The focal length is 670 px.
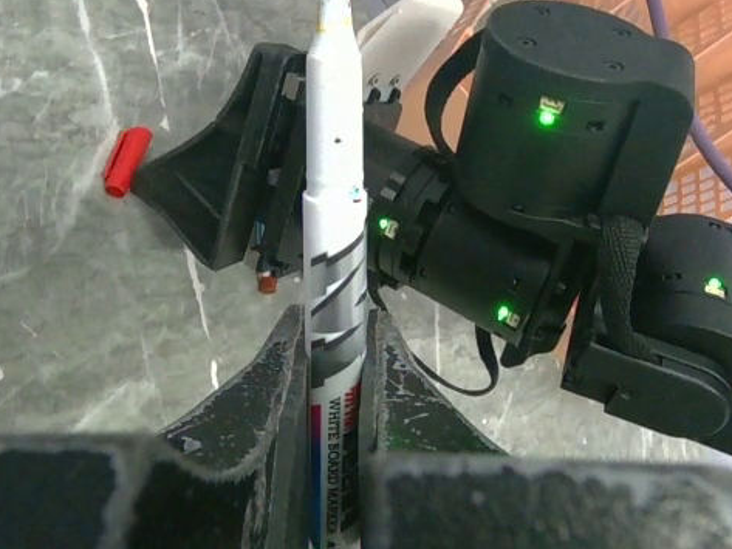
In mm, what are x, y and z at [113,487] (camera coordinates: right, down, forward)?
(-12, 11, 34)

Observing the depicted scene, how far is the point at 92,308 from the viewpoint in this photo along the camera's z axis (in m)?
0.312

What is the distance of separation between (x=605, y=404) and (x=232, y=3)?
14.22 inches

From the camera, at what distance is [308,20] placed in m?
0.503

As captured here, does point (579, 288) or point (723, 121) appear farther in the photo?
point (723, 121)

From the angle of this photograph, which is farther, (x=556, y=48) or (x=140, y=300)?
(x=140, y=300)

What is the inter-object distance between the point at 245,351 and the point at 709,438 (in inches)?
8.87

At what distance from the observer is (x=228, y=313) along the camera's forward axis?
0.363 m

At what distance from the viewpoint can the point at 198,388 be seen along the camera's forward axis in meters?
0.336

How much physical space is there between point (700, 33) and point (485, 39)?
52.8 cm

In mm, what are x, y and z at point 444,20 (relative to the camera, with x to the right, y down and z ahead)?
(33, -106, 272)

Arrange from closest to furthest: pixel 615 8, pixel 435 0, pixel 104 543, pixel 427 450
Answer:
pixel 104 543 → pixel 427 450 → pixel 435 0 → pixel 615 8

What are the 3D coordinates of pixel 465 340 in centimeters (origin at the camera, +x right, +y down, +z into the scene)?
(7.4, 4.9, 50.0)

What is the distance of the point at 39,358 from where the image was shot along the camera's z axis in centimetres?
28.9

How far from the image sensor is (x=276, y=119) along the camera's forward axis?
264mm

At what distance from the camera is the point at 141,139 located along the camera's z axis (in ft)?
1.152

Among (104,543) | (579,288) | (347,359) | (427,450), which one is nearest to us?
(104,543)

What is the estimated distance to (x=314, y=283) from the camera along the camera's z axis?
104mm

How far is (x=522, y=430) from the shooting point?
1.676 ft

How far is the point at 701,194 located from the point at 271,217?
581 mm

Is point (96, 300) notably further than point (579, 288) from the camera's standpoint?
Yes

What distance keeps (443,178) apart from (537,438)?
330mm

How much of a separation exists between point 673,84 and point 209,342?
0.251 meters
